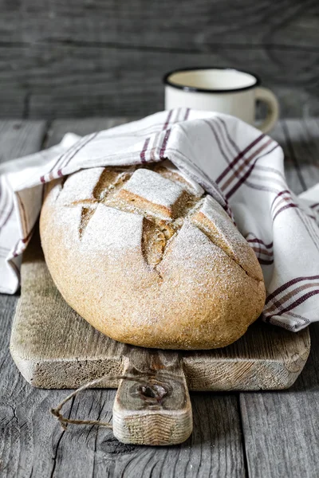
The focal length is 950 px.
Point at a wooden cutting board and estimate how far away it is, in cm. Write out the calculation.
Location: (161, 371)
Edges: (13, 335), (288, 385)
Apparent size = sqrt((288 - 13)^2 + (385 - 335)^2) = 280 px
Actual size: about 20.5 cm
Distance from the camera = focal length * actual size / apparent size = 950 * 20.5 / 280 = 69.6 cm
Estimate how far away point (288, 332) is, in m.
0.725
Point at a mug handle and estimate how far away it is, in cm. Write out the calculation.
Location: (271, 108)
Edges: (265, 88), (269, 130)
Apparent size = sqrt((269 - 265)^2 + (130 - 88)^2) = 42 px
Actual size: about 4.7 cm
Distance from the camera = focal length * actual size / apparent size = 950 * 4.7 / 42 = 106.3 cm
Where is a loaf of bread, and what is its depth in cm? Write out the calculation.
Location: (150, 258)
Edges: (46, 197), (255, 319)
Apparent size = sqrt((255 - 46)^2 + (319 - 197)^2) = 242 px
Actual size: about 18.1 cm
Distance from the camera = focal length * actual size / apparent size = 950 * 18.1 / 242 = 71.1 cm
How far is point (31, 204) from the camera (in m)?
0.842
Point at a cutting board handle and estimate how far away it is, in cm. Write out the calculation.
Location: (152, 401)
Edges: (151, 444), (154, 350)
Apparent size = sqrt((154 - 151)^2 + (444 - 350)^2) = 94 px
Actual size: about 6.5 cm
Distance from the camera = focal length * actual size / apparent size = 950 * 6.5 / 94 = 65.7 cm
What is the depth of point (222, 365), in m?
0.690
